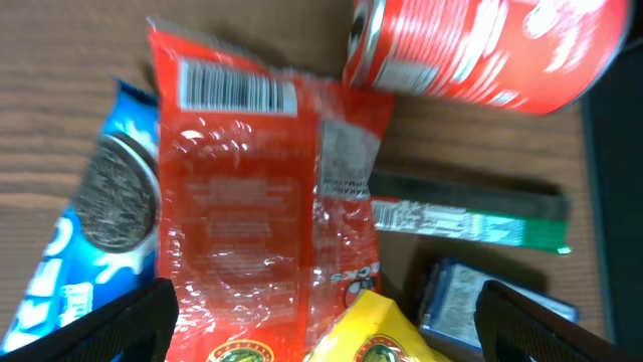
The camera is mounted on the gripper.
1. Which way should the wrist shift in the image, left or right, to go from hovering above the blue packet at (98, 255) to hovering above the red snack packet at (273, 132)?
right
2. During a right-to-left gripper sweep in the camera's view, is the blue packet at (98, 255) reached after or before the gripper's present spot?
after
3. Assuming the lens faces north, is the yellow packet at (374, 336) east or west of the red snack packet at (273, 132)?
east
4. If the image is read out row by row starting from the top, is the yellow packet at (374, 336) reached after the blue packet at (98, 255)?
yes
